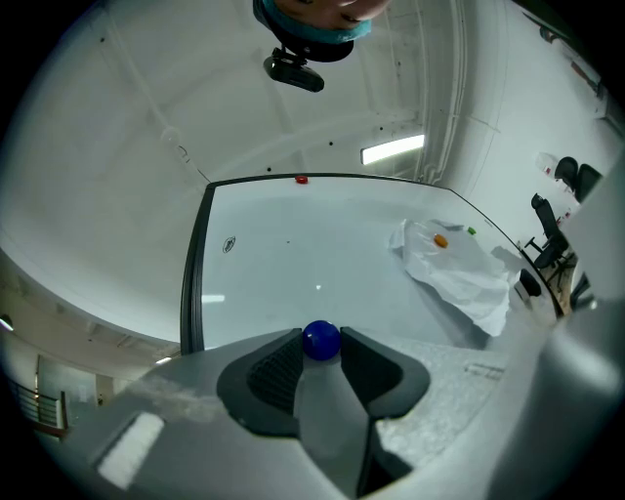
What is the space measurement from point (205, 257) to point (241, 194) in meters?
0.153

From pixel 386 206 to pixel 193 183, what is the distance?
82.79 inches

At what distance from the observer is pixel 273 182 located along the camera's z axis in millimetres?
300

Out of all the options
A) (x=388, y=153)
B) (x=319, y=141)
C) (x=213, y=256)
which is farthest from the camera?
(x=319, y=141)

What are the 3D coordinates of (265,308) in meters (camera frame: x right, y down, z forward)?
(-0.045, 0.049, 0.120)

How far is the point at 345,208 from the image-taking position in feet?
0.841

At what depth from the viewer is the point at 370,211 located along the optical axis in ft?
0.868

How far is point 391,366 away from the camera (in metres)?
0.047

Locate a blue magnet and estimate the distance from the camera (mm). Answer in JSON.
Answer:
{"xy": [319, 339], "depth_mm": 99}

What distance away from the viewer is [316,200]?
0.860 ft

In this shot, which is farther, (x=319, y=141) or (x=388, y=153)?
(x=319, y=141)

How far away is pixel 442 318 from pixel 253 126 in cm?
239.4

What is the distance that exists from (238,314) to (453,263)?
30.6 centimetres

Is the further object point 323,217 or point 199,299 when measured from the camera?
point 323,217

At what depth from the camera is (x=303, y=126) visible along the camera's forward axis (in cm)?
175.6

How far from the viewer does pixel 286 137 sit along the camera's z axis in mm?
1771

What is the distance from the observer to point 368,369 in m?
0.061

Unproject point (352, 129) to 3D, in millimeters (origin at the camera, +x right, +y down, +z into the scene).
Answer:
(586, -2049, 2020)
